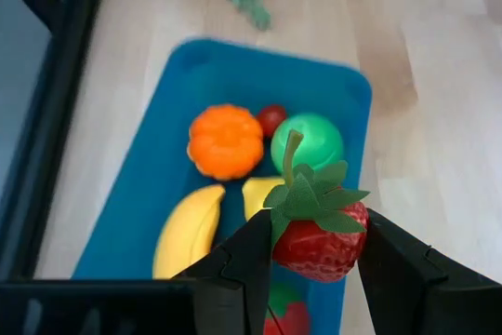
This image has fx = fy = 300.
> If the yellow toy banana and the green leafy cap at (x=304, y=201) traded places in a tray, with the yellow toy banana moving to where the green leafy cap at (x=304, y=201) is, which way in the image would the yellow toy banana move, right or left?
Right.
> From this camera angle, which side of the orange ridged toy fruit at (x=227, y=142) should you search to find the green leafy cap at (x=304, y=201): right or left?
Right.
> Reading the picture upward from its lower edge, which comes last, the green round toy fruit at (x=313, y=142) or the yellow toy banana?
The green round toy fruit.
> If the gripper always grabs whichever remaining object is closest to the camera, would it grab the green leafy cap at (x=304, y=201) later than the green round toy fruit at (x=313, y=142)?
No.
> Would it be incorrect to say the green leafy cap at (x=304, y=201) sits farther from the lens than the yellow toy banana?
Yes.
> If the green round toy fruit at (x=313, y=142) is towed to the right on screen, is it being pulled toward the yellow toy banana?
No.
